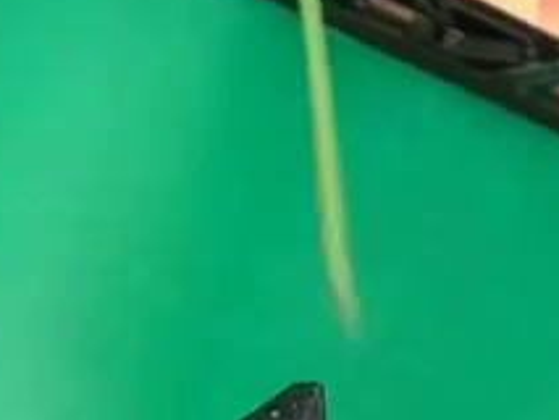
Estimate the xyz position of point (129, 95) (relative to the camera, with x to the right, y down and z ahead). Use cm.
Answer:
(-8.1, -6.3, 49.5)

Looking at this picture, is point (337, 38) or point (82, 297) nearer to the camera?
point (82, 297)

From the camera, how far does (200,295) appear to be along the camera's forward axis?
1.437 ft

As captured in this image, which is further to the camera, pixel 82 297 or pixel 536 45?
pixel 536 45

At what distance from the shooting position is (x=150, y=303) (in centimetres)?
42.8

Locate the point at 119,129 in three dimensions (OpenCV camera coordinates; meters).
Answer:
(-0.085, -0.042, 0.480)

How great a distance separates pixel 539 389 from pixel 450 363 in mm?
57

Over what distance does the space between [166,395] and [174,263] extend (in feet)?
0.233

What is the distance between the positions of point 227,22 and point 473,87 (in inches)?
6.74

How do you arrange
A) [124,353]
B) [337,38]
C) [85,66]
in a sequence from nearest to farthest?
1. [124,353]
2. [85,66]
3. [337,38]

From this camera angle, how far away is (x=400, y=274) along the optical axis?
48.0 centimetres

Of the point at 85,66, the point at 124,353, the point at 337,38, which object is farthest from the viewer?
the point at 337,38

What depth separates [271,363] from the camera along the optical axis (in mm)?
428

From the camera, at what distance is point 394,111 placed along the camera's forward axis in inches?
21.72

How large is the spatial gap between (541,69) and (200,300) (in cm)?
28.6

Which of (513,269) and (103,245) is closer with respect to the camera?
(103,245)

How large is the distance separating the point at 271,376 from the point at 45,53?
0.220 meters

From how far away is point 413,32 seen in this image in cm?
57.3

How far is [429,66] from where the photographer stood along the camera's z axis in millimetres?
577

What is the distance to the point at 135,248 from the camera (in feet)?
1.451

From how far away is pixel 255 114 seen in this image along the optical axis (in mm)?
514

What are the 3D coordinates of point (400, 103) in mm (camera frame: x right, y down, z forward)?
(80, -69, 555)

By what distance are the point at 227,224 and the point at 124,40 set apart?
13.1 cm
